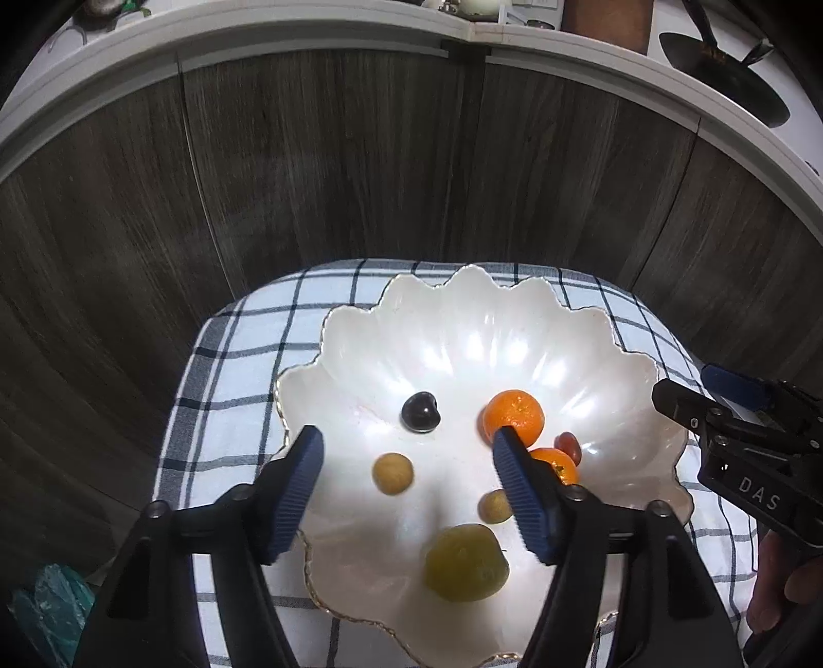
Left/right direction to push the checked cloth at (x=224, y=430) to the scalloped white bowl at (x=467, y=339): right.
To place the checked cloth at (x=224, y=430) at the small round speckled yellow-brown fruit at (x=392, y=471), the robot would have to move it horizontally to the right in the image.
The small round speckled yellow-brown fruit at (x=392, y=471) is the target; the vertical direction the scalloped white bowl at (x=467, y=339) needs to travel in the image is down.
